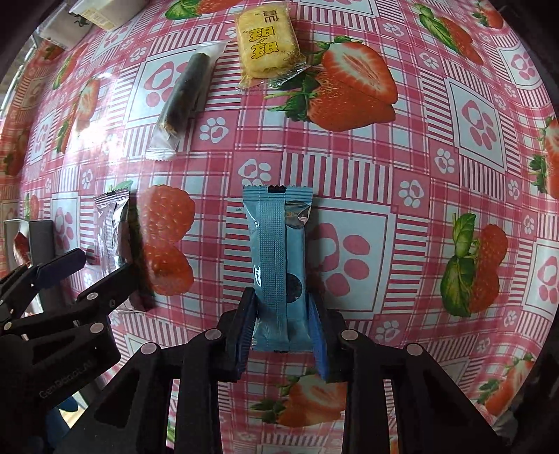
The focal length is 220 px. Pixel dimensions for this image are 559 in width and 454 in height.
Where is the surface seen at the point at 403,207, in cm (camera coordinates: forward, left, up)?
(10.8, -7.1, 1.7)

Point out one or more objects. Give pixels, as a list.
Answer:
- pale carton (100,14)

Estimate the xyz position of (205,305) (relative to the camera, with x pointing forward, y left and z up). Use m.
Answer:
(0.122, 0.045, -0.043)

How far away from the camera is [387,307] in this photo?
115mm

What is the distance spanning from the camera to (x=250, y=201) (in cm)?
10.3

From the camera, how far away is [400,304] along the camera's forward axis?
11.4cm

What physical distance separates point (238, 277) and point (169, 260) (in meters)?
0.045

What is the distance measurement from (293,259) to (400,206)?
6.8 cm

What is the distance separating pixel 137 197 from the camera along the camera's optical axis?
0.118 m

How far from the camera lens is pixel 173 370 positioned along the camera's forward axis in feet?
0.203

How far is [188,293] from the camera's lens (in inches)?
4.81

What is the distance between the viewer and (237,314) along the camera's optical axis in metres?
0.092

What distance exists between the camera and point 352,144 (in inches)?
4.19

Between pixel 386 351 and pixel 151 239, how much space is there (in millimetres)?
139

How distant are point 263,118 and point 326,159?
4.3 cm
